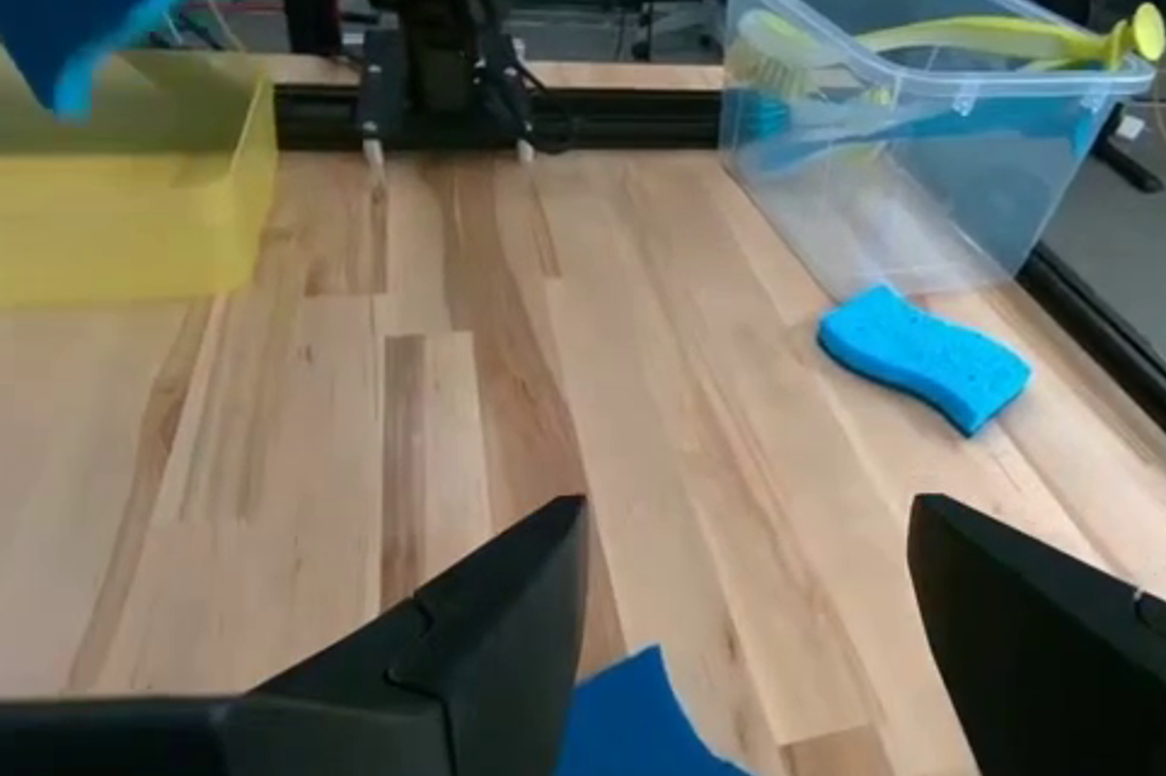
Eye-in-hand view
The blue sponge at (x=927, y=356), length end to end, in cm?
10.5
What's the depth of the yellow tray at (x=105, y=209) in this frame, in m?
0.375
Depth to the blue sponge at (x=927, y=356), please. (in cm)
42.9
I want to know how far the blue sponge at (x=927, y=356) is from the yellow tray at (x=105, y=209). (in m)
0.424
